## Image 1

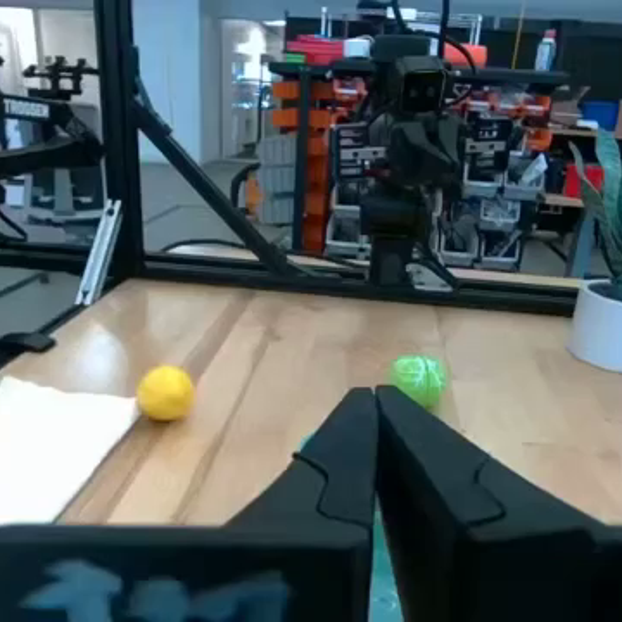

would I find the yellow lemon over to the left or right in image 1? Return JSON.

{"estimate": "left"}

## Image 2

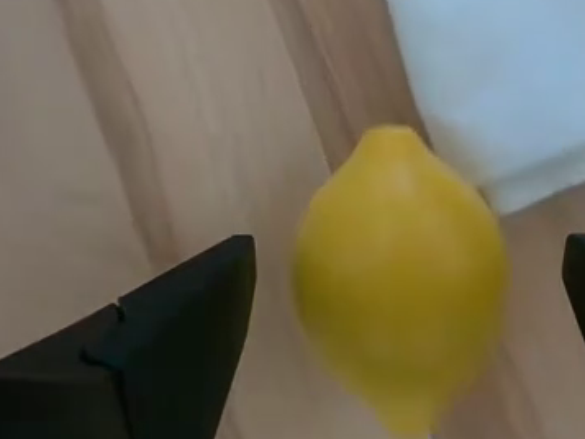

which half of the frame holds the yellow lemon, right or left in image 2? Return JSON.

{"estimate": "right"}

